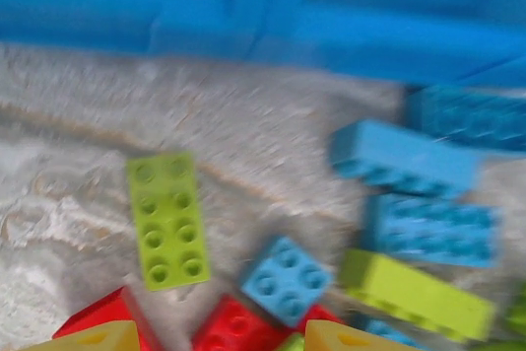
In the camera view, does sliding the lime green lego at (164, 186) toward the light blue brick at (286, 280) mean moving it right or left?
Right.
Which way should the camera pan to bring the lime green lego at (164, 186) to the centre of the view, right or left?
Left.
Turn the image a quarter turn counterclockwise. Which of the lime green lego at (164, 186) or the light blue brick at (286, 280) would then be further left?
The lime green lego.
